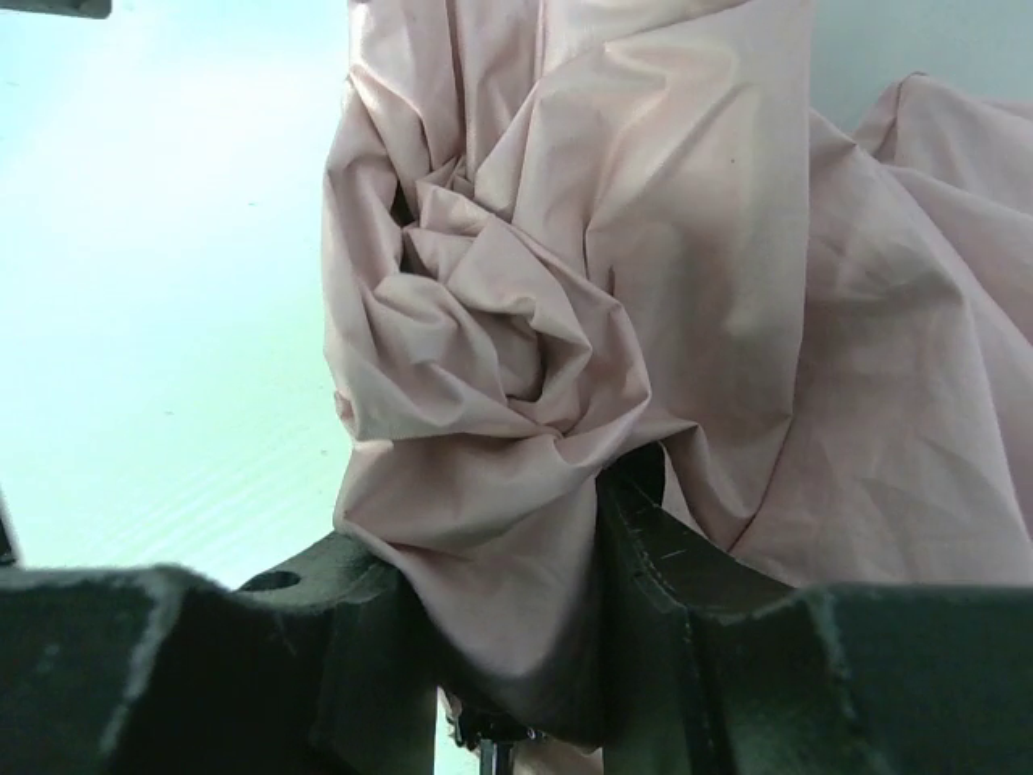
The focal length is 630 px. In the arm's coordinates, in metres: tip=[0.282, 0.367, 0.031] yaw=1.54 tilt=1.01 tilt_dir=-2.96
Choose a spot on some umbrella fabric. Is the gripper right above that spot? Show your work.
Umbrella fabric: pixel (485, 486)
Going straight down, the gripper lands at: (514, 460)
Error right in the image ≈ 0.015 m (measured in the arm's xy plane; from this camera angle, the point appears left of the landing spot)
Error up in the image ≈ -0.003 m
Image right, in the arm's axes = (cos(yaw), sin(yaw)) = (cos(1.54), sin(1.54)) = (0.031, 1.000)
Image up, in the arm's axes = (-sin(yaw), cos(yaw)) = (-1.000, 0.031)
Move = error right × image right + error up × image up = 0.015 × (0.031, 1.000) + (-0.003) × (-1.000, 0.031) = (0.003, 0.015) m
New position = tip + move = (0.282, 0.367) + (0.003, 0.015) = (0.285, 0.382) m
Length of the move = √(0.003² + 0.015²) = 0.015 m
Lined up (within 0.02 m)? 0.015 < 0.02, so yes
